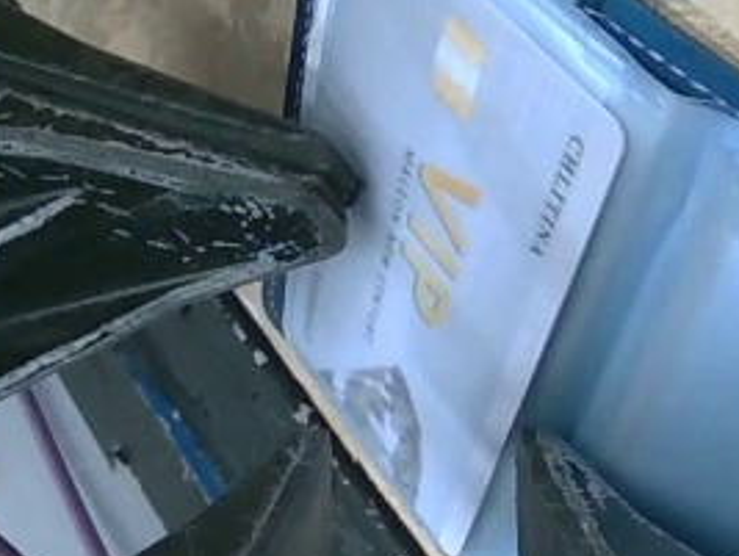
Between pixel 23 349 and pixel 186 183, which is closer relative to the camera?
pixel 186 183

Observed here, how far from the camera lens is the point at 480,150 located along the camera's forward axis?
0.13 m

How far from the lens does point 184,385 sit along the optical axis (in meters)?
0.28

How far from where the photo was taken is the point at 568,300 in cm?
12.7

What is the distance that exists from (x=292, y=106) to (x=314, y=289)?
0.03 metres

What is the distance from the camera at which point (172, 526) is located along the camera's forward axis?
31.8 cm

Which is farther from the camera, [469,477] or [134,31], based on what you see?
[134,31]

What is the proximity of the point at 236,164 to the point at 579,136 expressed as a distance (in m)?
0.05

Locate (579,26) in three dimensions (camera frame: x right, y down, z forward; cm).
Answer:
(2.2, -2.7, 11.6)

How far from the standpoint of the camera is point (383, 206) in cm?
15.8

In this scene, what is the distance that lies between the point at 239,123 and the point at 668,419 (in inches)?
2.83

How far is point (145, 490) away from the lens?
0.33 meters

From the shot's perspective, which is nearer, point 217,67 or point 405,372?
point 405,372

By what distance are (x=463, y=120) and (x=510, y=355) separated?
0.03 meters

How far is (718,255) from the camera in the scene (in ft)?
0.36

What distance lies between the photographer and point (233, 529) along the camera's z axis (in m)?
0.10

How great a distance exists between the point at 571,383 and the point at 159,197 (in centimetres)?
6.3

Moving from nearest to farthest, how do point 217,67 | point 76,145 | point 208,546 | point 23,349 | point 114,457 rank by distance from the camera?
point 208,546 < point 76,145 < point 23,349 < point 217,67 < point 114,457

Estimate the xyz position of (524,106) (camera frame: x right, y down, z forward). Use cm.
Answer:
(1.8, -1.9, 12.4)

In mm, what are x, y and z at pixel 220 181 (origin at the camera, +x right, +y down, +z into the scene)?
(-20, -13, 151)

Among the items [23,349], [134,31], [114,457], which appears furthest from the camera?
[114,457]

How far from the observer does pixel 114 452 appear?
34.5 centimetres

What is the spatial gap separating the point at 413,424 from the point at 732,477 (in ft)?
0.21
